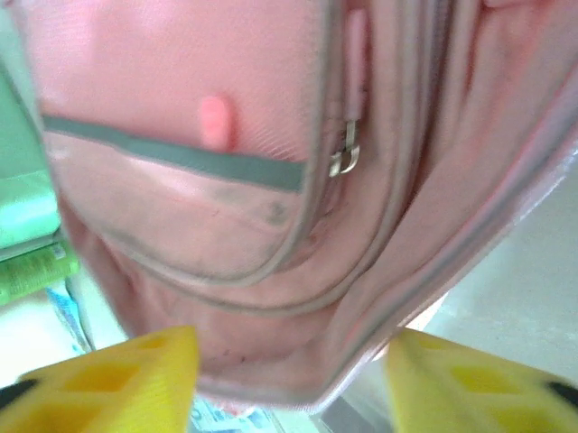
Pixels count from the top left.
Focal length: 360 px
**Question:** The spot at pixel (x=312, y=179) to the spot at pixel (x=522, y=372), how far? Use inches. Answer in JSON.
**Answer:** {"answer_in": 2.9}

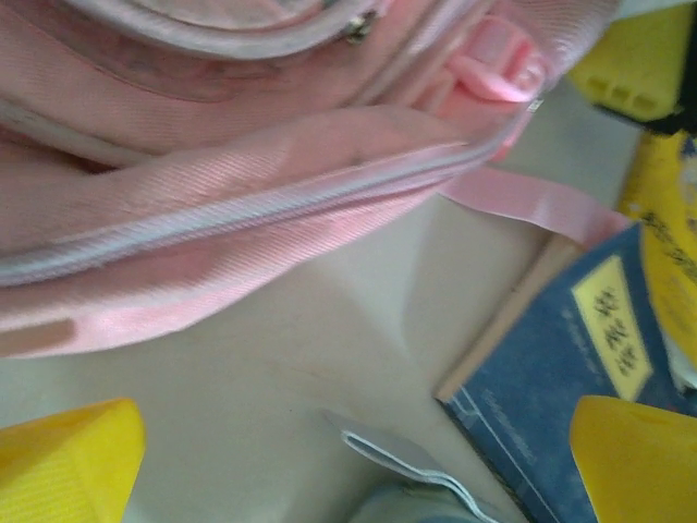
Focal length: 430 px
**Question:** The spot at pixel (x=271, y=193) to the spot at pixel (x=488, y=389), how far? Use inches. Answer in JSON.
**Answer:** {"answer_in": 5.5}

